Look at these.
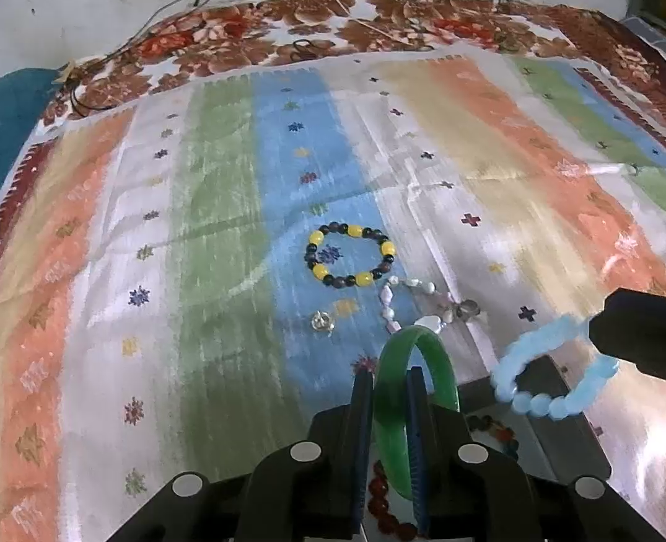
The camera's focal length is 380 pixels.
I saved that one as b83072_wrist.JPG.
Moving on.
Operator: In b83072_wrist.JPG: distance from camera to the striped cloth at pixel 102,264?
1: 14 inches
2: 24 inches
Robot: 1: 14 inches
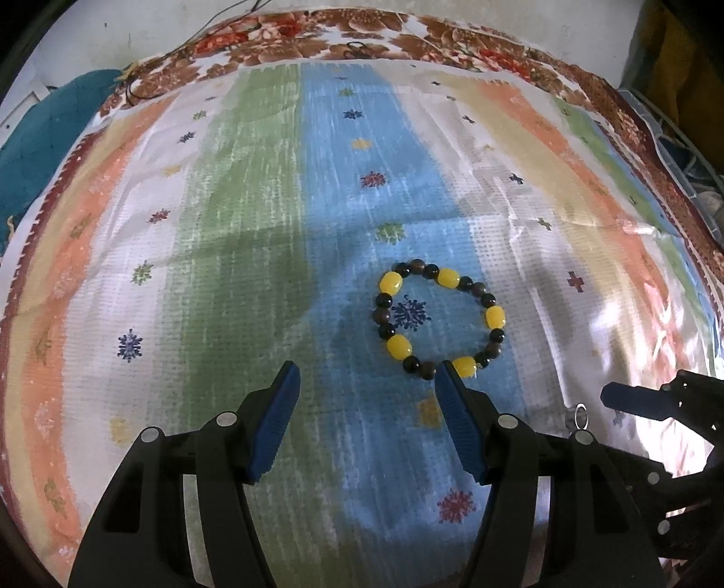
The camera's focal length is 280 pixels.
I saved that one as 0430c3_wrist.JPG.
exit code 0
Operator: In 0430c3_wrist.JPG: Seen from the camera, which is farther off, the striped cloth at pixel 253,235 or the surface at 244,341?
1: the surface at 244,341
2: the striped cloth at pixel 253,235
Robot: 2: the striped cloth at pixel 253,235
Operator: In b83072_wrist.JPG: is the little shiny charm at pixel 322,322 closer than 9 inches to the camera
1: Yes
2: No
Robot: 2: No
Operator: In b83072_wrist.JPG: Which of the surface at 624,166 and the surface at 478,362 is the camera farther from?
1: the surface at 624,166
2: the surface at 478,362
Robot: 1: the surface at 624,166
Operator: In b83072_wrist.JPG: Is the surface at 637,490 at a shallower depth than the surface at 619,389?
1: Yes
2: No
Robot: 1: Yes
